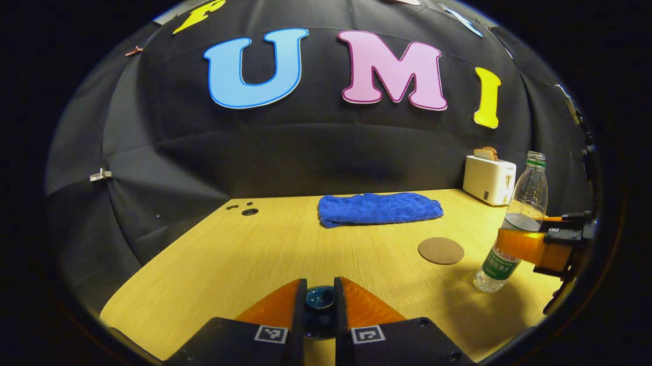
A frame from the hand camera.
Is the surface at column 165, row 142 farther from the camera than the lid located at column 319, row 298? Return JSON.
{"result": true}
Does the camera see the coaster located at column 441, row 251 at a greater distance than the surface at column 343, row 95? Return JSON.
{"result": false}
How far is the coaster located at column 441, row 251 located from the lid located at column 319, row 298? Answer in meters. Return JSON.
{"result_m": 0.285}
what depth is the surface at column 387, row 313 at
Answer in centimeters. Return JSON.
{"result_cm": 7.7}
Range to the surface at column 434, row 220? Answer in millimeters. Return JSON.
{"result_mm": 400}
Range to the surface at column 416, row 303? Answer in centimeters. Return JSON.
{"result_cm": 17.1}
